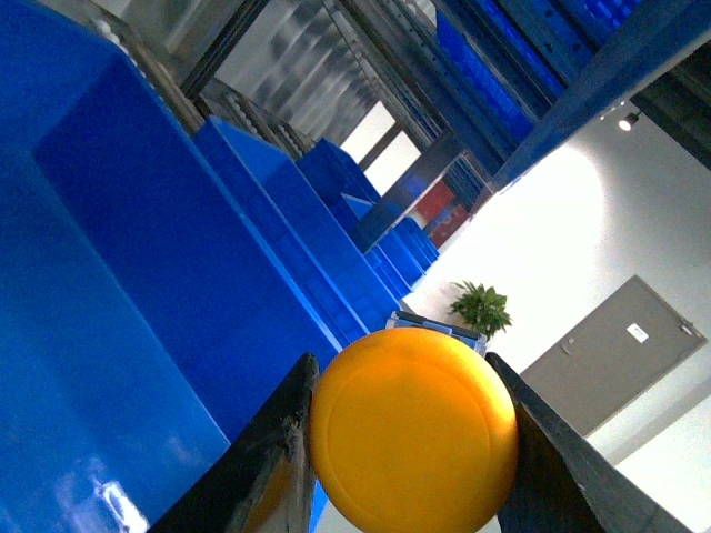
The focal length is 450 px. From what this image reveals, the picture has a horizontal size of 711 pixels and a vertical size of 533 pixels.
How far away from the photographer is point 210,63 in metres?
1.15

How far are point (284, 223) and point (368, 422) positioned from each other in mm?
590

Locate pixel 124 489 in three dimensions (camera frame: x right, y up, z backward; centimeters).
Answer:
(-18.9, -18.0, -36.3)

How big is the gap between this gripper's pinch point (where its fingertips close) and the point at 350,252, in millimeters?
865

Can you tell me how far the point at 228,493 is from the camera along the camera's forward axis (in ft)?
0.20

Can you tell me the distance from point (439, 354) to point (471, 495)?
0.02 m

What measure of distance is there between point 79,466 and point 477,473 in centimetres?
38.2

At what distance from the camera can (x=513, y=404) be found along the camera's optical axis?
8.7cm

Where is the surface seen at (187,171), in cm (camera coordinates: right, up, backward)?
(-18.2, 11.0, -48.3)

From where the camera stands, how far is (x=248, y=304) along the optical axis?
1.580 ft

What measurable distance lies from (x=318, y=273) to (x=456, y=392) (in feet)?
1.88

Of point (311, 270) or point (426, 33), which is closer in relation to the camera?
point (311, 270)

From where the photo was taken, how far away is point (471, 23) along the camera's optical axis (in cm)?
56.3

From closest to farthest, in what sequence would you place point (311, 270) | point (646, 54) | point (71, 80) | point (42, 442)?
1. point (646, 54)
2. point (42, 442)
3. point (71, 80)
4. point (311, 270)

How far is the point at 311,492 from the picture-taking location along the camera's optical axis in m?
0.09

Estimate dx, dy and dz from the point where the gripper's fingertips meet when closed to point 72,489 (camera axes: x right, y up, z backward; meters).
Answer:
(-0.222, -0.144, -0.232)

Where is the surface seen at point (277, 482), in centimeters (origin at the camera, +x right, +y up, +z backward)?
(-1.2, -3.2, -6.6)

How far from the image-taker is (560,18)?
368 millimetres

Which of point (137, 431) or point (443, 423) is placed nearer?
point (443, 423)

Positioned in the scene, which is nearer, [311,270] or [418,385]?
[418,385]

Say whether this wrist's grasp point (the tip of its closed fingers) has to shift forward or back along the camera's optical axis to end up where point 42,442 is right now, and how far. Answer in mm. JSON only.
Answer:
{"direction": "forward", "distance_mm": 238}

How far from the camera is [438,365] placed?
0.263ft

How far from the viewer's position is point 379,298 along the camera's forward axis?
95.8 cm

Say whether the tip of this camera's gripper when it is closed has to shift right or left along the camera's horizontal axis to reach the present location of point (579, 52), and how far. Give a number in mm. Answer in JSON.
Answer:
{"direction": "right", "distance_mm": 180}

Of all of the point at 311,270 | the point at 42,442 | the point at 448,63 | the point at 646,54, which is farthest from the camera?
the point at 448,63

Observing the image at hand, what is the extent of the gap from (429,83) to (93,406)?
2.798 feet

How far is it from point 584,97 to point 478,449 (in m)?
0.32
